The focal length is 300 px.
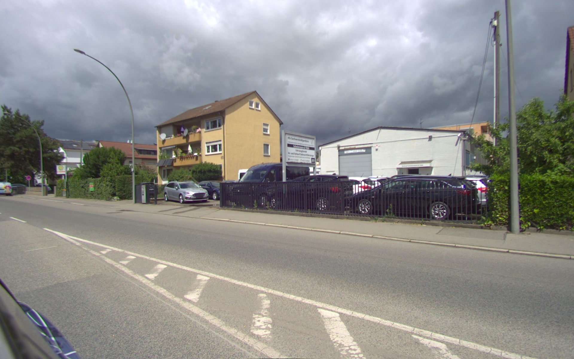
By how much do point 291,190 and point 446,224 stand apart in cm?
610

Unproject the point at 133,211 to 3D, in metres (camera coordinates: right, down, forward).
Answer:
(-8.81, 1.87, 17.64)

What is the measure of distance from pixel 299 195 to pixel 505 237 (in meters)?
7.06

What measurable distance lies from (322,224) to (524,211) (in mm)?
5576

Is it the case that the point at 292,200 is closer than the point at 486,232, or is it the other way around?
the point at 486,232

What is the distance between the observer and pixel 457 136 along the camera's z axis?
88.3ft

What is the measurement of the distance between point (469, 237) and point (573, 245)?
75.6 inches

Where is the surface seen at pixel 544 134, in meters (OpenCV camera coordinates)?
(6.52, -1.05, 7.42)

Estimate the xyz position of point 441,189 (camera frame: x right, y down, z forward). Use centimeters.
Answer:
(494, 33, 927)

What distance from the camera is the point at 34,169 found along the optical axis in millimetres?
44726

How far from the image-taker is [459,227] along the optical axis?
28.6 ft

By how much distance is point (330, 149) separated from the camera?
35.1 meters

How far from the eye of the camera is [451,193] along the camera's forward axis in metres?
9.38

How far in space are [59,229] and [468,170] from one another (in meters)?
31.5

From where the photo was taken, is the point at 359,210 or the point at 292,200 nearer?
the point at 359,210

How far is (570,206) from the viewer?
7.35 metres

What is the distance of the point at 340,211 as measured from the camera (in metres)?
12.9

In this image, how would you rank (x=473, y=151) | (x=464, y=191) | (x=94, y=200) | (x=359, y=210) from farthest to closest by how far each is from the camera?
(x=473, y=151) → (x=94, y=200) → (x=359, y=210) → (x=464, y=191)

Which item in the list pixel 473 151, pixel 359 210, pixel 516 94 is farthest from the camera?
pixel 473 151

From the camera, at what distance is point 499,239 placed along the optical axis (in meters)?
7.32

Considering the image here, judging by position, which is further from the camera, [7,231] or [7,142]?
[7,142]

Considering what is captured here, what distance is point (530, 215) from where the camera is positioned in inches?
308

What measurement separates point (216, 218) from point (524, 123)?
36.9 ft
